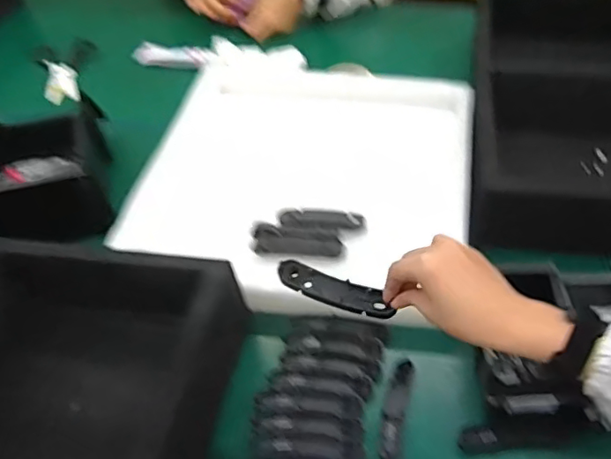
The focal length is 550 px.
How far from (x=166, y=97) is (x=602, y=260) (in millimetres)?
903

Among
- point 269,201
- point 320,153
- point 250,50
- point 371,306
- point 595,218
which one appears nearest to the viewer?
point 371,306

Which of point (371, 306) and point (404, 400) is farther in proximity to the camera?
point (404, 400)

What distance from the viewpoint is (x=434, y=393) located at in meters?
0.627

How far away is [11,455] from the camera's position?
0.643 m

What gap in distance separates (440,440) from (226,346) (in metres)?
0.265

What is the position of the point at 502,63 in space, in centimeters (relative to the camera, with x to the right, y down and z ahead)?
(39.1, -32.6, 108.0)

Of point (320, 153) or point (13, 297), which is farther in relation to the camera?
point (320, 153)

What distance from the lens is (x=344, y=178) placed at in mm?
855

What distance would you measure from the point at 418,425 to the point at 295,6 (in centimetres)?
90.3

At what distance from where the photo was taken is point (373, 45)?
4.170ft

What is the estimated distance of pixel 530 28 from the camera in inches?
42.33

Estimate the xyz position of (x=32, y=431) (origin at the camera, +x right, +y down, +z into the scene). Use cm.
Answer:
(-30.7, 23.2, 66.7)

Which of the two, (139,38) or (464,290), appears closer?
(464,290)

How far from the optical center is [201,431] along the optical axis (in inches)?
23.05

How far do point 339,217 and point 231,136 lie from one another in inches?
10.44

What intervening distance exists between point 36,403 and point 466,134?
0.685m

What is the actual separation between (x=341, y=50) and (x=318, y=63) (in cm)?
6.6

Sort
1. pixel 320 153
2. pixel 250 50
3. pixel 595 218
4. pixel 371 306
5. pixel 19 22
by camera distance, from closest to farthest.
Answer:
pixel 371 306 → pixel 595 218 → pixel 320 153 → pixel 250 50 → pixel 19 22

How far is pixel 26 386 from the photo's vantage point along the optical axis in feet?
2.286

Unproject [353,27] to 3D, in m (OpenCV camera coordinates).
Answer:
(0.116, -0.457, 1.311)

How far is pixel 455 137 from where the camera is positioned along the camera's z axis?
85.6 cm

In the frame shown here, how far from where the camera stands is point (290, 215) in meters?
0.803
